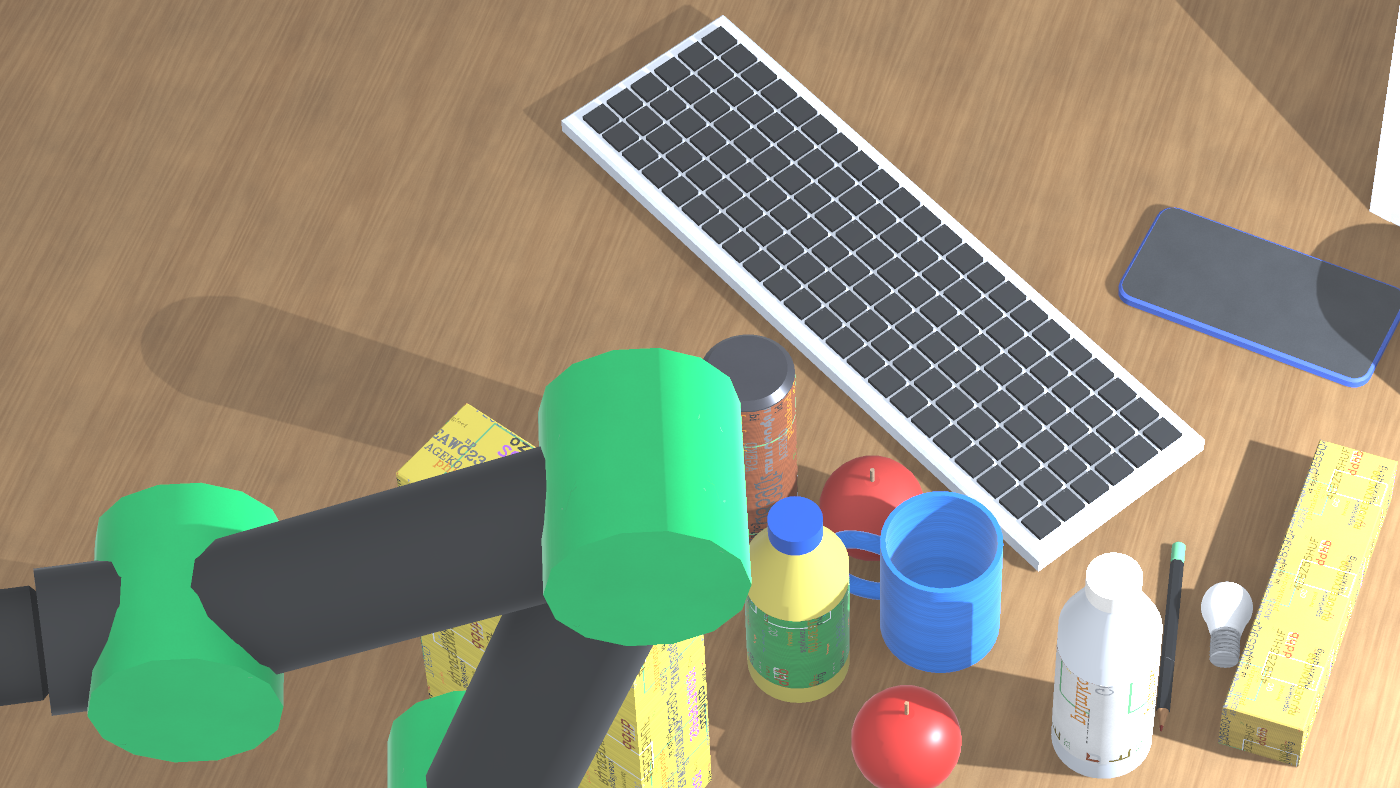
dist the pencil at (1170, 632) to the bottle at (798, 605)? Round it.
0.2 m
What depth would a depth sensor at the camera report for point (1081, 722)?
A. 2.4 m
B. 3.4 m
A.
Tell me the distance from the viewpoint to the pencil at (1170, 632).
A. 2.5 m
B. 1.6 m
C. 6.4 m
D. 4.0 m
A.
Estimate the distance from the camera to the bulb at (1226, 621).
A. 1.1 m
B. 2.5 m
B.
Does point (119, 627) appear closer to the camera than point (1031, 716) in this picture?
A. No
B. Yes
B.
